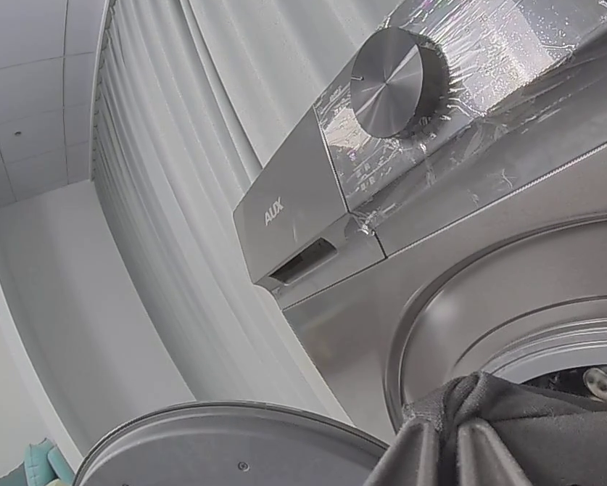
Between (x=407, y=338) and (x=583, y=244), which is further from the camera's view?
(x=407, y=338)

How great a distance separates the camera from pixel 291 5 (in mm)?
965

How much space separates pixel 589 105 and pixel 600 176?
0.032 metres

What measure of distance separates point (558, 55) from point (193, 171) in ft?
5.963

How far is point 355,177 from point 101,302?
4315mm

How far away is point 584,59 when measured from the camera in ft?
0.357

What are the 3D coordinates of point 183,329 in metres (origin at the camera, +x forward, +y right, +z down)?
(3.101, -0.978, 0.681)

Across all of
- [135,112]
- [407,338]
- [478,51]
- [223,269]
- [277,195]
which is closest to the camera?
[478,51]

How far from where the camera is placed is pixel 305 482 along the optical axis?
0.323 meters

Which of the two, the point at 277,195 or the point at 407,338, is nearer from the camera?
the point at 407,338

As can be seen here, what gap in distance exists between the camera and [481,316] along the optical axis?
0.739 feet

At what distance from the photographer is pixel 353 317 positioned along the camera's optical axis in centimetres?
32.3

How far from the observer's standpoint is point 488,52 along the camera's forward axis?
14.3 centimetres

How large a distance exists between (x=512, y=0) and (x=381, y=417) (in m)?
0.373

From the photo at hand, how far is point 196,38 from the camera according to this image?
1.421 meters

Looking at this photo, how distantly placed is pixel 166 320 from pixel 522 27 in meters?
3.761

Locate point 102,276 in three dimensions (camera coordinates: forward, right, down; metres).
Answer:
(4.017, -2.134, 0.354)

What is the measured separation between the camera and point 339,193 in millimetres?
258

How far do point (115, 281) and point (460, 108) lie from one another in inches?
174.30

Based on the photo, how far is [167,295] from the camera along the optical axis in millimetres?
3088

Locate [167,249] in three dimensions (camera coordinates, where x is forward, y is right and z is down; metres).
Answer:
(2.599, -0.907, 0.046)

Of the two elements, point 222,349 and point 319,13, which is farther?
point 222,349

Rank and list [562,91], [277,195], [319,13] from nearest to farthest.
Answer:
[562,91] < [277,195] < [319,13]
